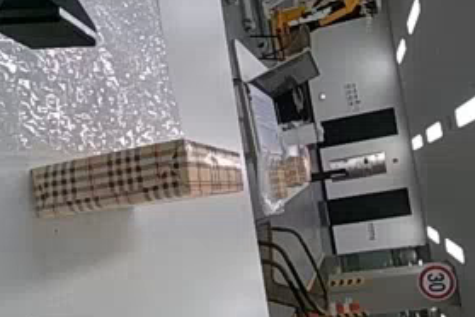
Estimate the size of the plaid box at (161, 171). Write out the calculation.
True span ≈ 13.8 cm
Endpoints: (33, 189), (241, 161)
Span in pixels = √((241 − 33)² + (189 − 161)²) = 210 px
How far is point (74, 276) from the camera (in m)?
0.26
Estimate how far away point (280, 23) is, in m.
6.48
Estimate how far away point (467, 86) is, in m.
5.10
